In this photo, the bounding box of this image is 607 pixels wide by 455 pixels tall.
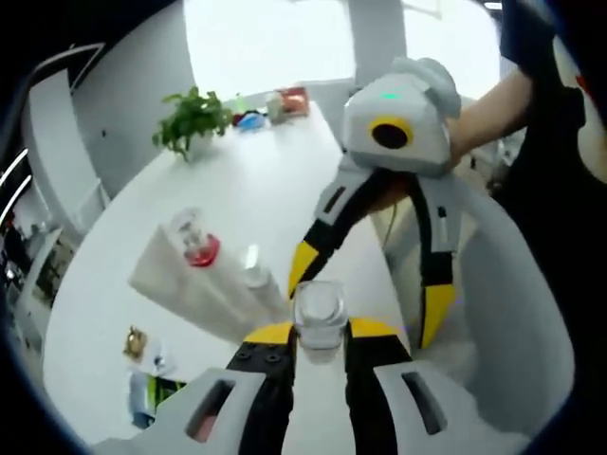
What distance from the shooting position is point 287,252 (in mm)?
348

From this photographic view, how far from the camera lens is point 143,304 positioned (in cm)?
27.7

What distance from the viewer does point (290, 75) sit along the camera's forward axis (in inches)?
67.70

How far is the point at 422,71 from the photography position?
86 millimetres

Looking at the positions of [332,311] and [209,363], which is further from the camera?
[209,363]

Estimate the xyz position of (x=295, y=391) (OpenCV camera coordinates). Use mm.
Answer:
(-16, 199, 184)

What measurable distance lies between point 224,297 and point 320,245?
143 millimetres

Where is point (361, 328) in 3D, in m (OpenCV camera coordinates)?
(0.027, 0.051, 0.089)

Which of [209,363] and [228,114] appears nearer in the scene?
[209,363]

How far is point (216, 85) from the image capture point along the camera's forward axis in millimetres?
1671

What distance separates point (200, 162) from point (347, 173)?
0.81 meters

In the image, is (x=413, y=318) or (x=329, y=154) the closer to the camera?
(x=413, y=318)

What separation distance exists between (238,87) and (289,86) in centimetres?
57.1

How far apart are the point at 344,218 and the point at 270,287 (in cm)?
11.7

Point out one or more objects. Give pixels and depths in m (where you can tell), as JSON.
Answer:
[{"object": "clear-capped bottle", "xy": [320, 320]}, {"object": "red-collared bottle", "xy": [194, 237], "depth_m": 0.177}, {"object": "white worktop", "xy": [247, 190], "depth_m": 0.519}, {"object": "potted plant", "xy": [193, 118], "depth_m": 0.640}, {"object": "white tube", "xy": [254, 269], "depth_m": 0.191}]

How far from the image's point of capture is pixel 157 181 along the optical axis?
0.71 meters

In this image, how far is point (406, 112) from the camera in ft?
0.29

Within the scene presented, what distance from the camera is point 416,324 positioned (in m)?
0.23
